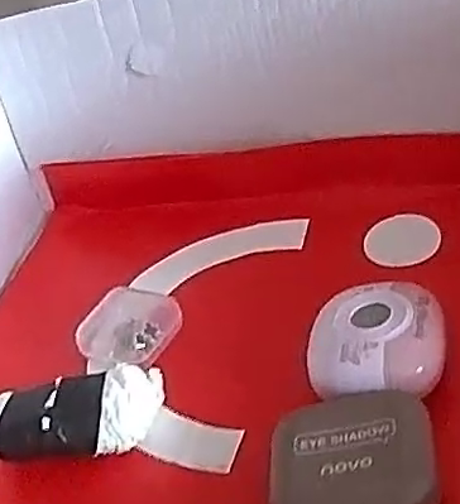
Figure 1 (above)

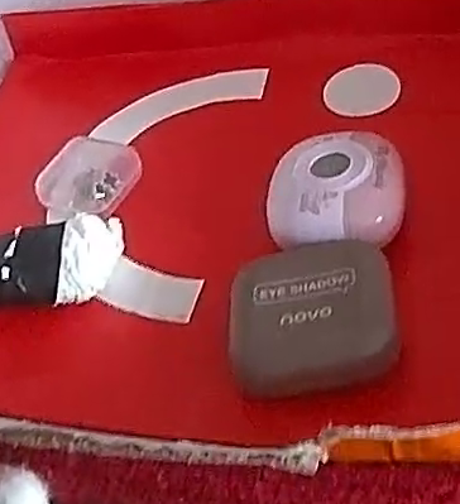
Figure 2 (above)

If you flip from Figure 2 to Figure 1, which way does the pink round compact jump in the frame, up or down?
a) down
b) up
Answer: a
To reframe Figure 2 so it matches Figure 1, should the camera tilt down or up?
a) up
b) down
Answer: a
